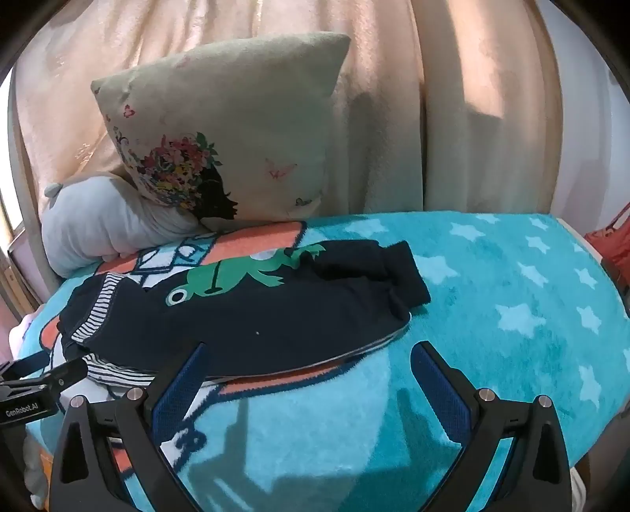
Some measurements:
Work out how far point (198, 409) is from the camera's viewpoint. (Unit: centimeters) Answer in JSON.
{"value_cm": 14.4}
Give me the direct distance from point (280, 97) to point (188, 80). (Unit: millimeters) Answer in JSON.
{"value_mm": 110}
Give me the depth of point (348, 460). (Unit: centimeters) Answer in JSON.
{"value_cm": 11.1}
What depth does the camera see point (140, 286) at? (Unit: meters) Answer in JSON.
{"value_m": 0.233}
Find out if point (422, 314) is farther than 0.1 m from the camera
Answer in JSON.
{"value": true}
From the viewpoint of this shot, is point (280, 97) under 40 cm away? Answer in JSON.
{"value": true}
